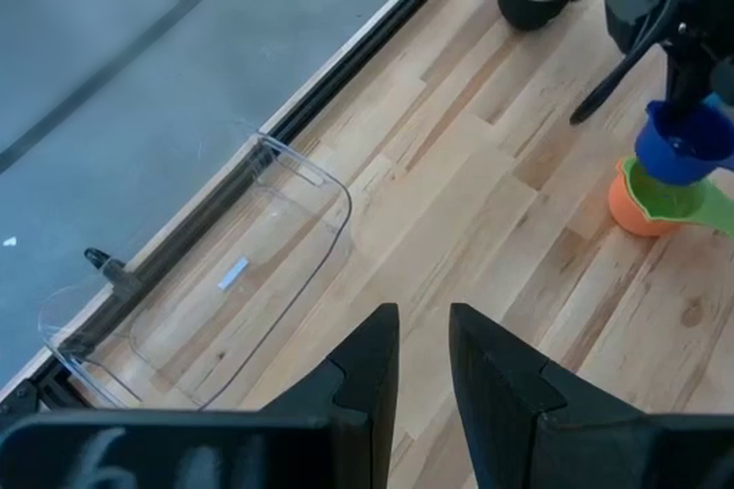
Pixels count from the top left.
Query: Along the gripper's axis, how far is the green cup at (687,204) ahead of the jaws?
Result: 31.6 centimetres
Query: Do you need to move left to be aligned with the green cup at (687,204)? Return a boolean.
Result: false
